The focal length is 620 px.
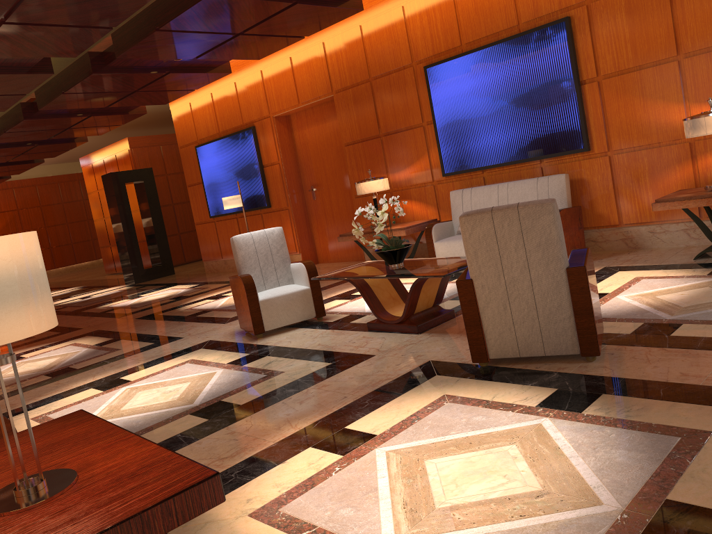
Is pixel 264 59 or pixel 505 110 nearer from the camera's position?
pixel 505 110

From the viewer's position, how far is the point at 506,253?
3.49m

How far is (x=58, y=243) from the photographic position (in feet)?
77.1

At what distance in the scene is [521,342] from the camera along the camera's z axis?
142 inches

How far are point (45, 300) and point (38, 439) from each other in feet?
2.67

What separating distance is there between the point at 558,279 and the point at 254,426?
1892 millimetres

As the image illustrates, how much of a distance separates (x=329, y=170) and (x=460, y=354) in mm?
6553

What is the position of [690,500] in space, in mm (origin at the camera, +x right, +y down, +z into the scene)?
(1110, 857, 2042)

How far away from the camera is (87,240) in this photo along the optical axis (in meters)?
24.3

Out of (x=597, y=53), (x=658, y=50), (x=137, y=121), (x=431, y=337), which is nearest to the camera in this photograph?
(x=431, y=337)

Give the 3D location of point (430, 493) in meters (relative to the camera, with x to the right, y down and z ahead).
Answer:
(0.29, 0.98, 2.40)

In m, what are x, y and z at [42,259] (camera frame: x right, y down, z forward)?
(-0.90, 0.05, 1.76)

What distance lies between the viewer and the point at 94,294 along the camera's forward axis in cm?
1303

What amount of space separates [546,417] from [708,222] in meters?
4.26

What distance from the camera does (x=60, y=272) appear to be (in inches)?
927

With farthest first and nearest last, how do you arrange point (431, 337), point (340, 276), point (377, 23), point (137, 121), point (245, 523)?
point (137, 121)
point (377, 23)
point (340, 276)
point (431, 337)
point (245, 523)

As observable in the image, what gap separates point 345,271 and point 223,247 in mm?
7222

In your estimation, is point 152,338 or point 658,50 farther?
point 152,338

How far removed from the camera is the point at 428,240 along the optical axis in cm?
763

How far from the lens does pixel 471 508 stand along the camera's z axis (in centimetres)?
224

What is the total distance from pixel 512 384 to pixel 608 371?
51 cm

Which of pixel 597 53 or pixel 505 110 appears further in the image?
pixel 505 110

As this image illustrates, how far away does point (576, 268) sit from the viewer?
3365 millimetres
